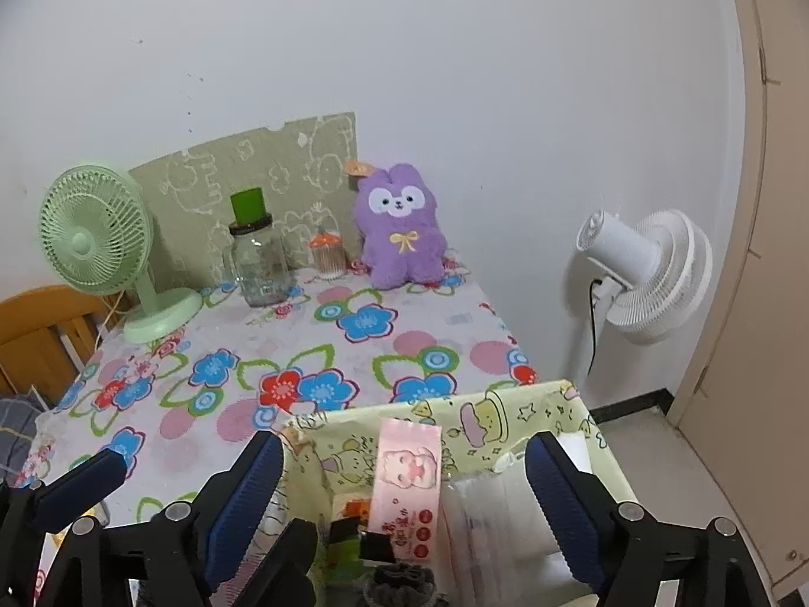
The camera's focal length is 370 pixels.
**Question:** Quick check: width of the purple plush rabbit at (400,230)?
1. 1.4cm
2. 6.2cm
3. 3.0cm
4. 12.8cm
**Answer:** 4.

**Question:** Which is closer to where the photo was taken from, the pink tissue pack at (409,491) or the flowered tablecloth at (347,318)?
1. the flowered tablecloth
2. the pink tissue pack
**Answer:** 2.

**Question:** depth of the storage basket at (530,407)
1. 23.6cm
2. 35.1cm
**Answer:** 1.

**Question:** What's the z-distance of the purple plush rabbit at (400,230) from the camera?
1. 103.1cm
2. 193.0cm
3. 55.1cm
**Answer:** 3.

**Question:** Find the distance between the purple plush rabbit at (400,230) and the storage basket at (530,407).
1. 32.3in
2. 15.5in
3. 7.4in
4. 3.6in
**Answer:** 2.

